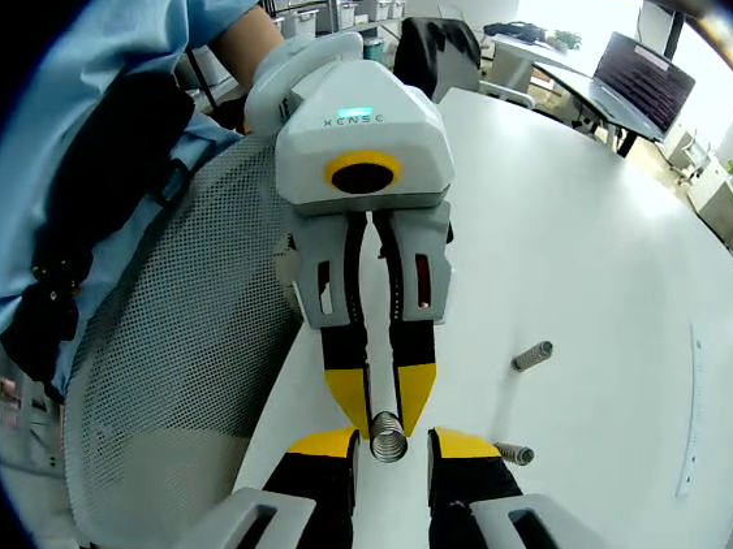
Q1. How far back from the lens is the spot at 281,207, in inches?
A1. 11.0

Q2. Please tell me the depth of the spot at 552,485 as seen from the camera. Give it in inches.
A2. 6.2

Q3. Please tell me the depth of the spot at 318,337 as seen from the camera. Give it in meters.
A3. 0.257

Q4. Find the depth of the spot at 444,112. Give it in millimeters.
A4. 468

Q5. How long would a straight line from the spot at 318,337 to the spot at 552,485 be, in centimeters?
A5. 28.0

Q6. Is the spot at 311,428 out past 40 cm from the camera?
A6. No

